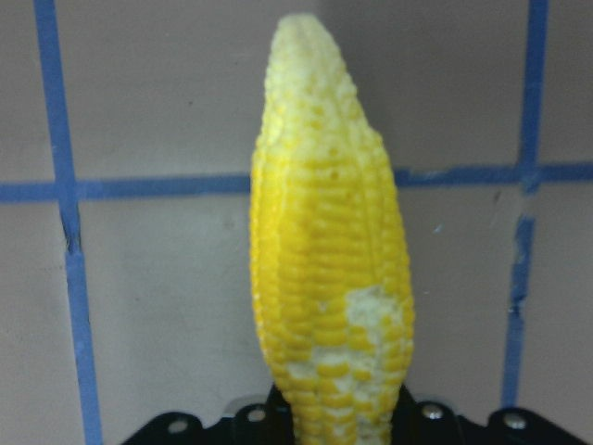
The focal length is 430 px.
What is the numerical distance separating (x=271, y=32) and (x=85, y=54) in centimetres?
9.3

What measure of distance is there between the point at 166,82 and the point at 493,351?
9.16 inches

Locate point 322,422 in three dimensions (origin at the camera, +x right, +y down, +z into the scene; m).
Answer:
(0.006, 0.056, 0.119)

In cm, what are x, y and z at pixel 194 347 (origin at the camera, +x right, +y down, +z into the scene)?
(-6.0, 7.1, 24.1)

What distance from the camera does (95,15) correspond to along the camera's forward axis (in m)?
0.21

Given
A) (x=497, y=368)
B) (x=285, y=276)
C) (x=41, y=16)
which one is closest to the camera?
(x=285, y=276)

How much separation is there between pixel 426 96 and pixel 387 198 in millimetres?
118

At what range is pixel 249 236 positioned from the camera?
231mm

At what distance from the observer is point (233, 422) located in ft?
0.37

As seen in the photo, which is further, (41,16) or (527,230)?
(527,230)

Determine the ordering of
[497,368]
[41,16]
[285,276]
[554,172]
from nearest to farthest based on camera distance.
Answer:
[285,276] → [41,16] → [554,172] → [497,368]

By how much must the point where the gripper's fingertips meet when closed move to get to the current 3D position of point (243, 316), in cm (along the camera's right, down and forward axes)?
(-4.4, -0.6, 7.8)

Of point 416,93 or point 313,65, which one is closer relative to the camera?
point 313,65

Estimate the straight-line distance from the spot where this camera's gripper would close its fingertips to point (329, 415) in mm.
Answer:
44

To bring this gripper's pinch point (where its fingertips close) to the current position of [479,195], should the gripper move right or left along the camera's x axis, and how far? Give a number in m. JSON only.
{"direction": "right", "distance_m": 0.084}

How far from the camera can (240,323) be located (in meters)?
0.24

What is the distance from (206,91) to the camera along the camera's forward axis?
0.712ft

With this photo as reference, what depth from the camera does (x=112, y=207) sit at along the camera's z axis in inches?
8.89

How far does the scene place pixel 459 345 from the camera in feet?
0.81

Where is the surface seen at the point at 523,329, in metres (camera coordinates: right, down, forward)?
(0.128, 0.062, 0.245)

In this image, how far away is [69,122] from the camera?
0.22 metres

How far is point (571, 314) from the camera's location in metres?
0.24

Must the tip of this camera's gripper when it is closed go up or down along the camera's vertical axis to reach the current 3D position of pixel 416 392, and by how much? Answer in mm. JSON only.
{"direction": "down", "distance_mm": 42}

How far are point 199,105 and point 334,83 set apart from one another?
0.366 feet

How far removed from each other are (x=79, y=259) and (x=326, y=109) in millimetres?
175

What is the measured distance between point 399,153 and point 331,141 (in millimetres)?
115

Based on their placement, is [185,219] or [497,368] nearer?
[185,219]
